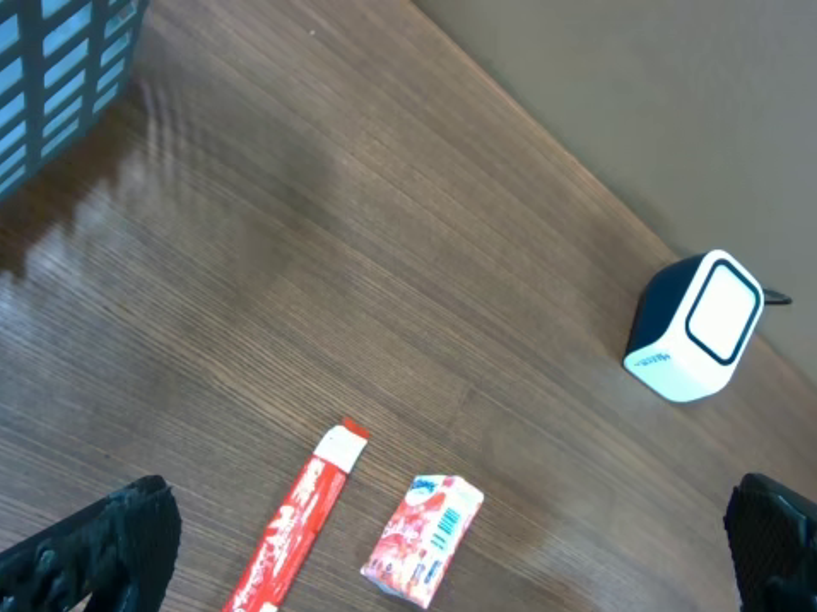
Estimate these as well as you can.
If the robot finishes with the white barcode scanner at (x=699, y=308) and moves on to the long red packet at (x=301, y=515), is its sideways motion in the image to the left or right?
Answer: left
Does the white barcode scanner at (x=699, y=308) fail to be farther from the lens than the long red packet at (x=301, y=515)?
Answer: no
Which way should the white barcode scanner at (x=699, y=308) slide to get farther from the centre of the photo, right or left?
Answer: right
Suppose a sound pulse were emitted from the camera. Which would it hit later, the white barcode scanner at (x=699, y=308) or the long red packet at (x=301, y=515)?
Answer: the white barcode scanner
